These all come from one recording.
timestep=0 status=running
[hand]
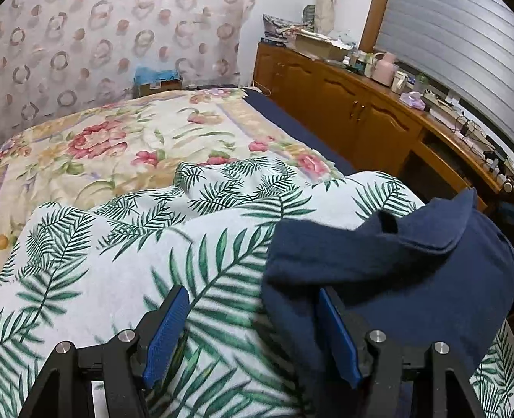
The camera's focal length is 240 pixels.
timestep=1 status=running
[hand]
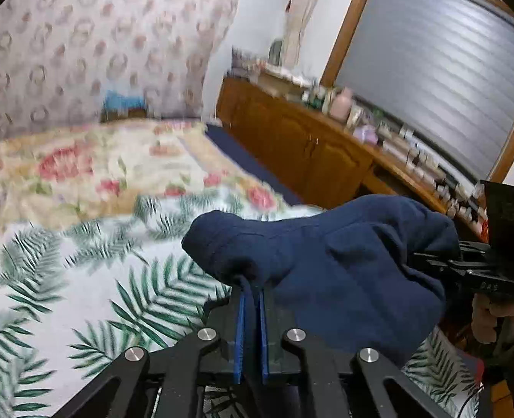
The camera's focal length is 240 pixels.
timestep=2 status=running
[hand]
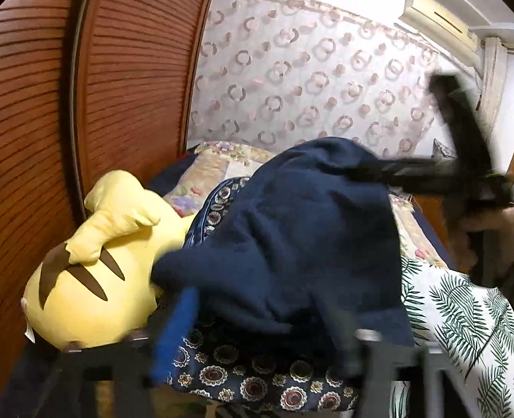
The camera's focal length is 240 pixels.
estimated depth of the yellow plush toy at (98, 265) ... 0.289 m
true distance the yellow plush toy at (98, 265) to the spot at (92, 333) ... 0.103 m
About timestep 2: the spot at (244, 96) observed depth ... 1.807 m
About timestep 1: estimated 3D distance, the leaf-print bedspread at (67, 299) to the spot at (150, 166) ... 0.699 m
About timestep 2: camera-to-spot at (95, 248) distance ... 0.297 m
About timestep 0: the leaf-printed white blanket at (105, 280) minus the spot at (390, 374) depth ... 0.079 m
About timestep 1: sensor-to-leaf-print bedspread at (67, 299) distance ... 0.144 m
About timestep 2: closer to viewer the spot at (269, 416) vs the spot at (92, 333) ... the spot at (269, 416)
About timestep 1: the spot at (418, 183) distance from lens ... 1.075 m
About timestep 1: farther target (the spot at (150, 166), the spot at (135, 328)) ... the spot at (150, 166)
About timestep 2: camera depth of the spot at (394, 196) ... 1.346 m
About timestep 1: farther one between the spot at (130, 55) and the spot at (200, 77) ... the spot at (200, 77)
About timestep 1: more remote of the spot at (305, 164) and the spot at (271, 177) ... the spot at (305, 164)
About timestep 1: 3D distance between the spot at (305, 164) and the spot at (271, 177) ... 0.539 m
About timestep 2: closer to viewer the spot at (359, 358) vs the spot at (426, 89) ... the spot at (359, 358)
